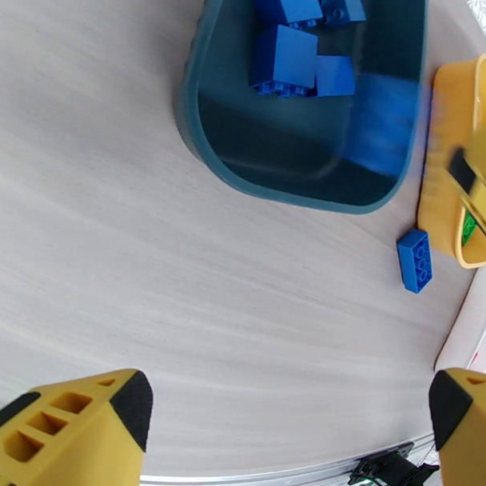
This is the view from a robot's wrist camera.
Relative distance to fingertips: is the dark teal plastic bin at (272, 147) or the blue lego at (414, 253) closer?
the dark teal plastic bin
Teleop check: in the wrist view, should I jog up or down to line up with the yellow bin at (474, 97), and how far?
3.4 in up
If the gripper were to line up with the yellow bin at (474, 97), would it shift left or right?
right
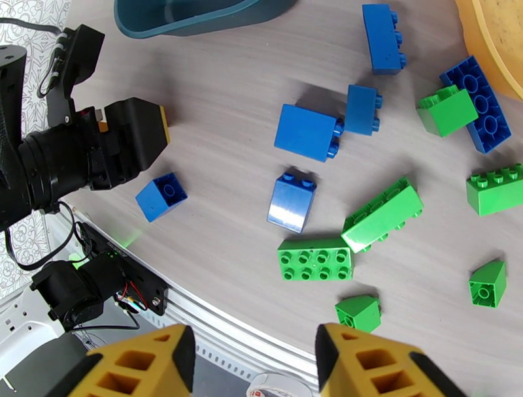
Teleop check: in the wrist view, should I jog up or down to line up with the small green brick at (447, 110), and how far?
2.9 in up
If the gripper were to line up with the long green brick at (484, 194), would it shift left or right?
right
